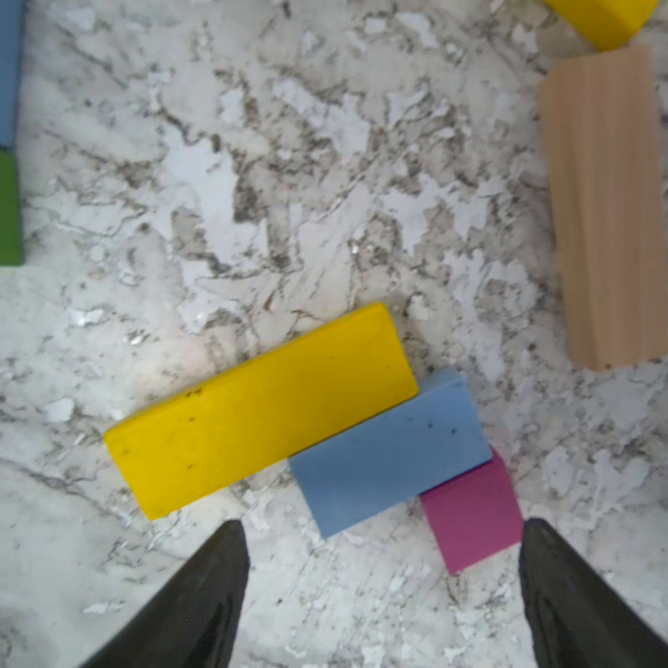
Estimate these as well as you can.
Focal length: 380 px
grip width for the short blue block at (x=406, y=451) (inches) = 1
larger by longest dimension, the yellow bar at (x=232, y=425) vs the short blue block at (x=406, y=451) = yellow bar
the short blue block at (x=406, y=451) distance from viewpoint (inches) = 5
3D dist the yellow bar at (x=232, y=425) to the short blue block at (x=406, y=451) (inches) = 2
